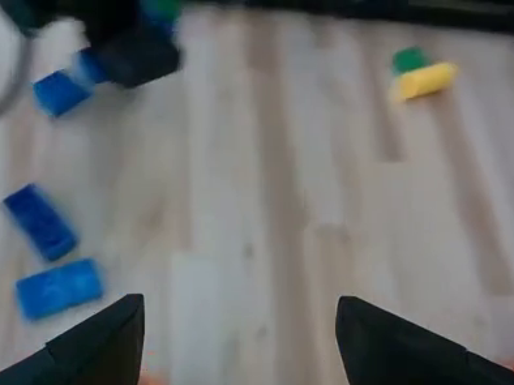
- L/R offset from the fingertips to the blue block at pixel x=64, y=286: Left 12.2 cm.
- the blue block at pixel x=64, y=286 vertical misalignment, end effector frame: Down 9.6 cm.
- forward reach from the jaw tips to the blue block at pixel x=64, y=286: 20.8 cm.
